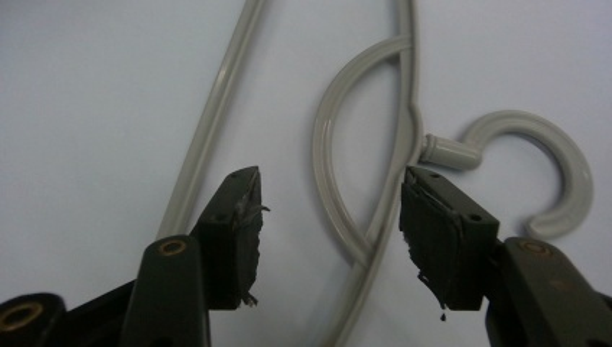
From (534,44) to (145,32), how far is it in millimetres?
222

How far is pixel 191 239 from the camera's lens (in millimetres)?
71

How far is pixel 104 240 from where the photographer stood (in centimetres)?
14.5

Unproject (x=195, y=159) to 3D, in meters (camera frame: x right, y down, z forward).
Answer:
(-0.054, -0.007, 0.156)

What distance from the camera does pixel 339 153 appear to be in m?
0.158

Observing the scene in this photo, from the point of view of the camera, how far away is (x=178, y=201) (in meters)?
0.150

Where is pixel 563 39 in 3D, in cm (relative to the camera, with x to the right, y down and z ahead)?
(14.8, -7.7, 17.8)

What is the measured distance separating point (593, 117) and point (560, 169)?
38 mm

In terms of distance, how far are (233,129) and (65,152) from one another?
8.4 centimetres

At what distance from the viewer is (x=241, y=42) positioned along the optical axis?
0.579ft

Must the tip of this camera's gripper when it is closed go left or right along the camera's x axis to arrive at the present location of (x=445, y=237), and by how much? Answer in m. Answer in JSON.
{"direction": "right", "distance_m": 0.025}

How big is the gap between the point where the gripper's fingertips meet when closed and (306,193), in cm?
4.1

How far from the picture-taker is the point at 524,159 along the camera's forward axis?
0.157 m

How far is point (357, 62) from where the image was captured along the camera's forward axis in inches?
6.59

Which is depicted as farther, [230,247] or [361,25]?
[361,25]

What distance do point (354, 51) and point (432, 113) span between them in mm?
55

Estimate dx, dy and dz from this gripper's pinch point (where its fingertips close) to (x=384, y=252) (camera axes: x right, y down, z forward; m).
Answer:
(0.027, 0.027, 0.030)

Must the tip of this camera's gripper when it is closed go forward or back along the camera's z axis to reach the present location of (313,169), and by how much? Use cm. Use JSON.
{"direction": "forward", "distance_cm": 4.2}

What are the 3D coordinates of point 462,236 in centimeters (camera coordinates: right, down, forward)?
(3.6, 1.4, 7.1)

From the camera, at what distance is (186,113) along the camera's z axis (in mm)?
164

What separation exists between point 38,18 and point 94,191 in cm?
11.3

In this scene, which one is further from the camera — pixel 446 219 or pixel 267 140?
pixel 267 140

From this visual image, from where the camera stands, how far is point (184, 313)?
5.2cm

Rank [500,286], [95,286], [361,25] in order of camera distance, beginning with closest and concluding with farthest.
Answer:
[500,286]
[95,286]
[361,25]

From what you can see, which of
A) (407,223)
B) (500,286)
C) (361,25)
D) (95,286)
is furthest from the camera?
(361,25)

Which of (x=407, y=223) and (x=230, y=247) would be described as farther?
(x=407, y=223)

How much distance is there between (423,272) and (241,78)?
5.22 inches
